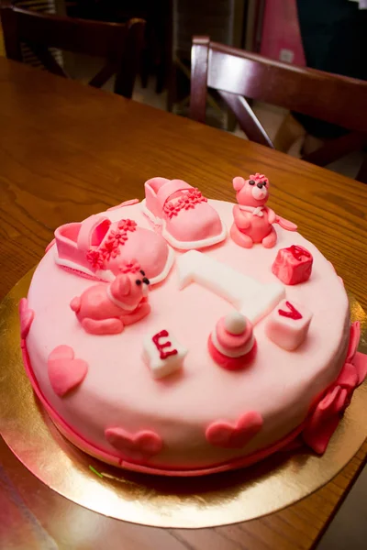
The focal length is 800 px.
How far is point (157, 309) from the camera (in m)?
0.62
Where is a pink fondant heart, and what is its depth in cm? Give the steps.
Pixel: (234, 432)
Opposite edges: (206, 439), (261, 422)
Size in pixels = sqrt((261 - 206)**2 + (439 - 422)**2) = 58 px
Physical size ~ 4.2 cm
Depth = focal length * physical size / size in pixels = 800 * 4.2 / 58 = 57.9 cm
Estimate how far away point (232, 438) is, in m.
0.58
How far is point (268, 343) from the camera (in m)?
0.61
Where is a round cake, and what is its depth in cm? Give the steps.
Pixel: (190, 334)
Opposite edges: (22, 317), (355, 350)
Size in pixels = sqrt((355 - 22)**2 + (350 - 317)**2) = 335 px
Physical size ~ 25.6 cm
Depth = focal length * physical size / size in pixels = 800 * 25.6 / 335 = 61.1 cm
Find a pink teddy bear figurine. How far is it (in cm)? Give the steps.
Pixel: (114, 302)
Opposite edges: (81, 323), (148, 280)
Size in pixels = sqrt((148 - 81)**2 + (323 - 280)**2) = 80 px
Physical size ~ 5.9 cm
Depth = focal length * physical size / size in pixels = 800 * 5.9 / 80 = 59.0 cm
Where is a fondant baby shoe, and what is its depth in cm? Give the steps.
Pixel: (111, 248)
Opposite edges: (56, 242), (173, 256)
Size in pixels = sqrt((173 - 56)**2 + (256 - 242)**2) = 118 px
Physical size ~ 9.4 cm
Depth = focal length * physical size / size in pixels = 800 * 9.4 / 118 = 63.7 cm
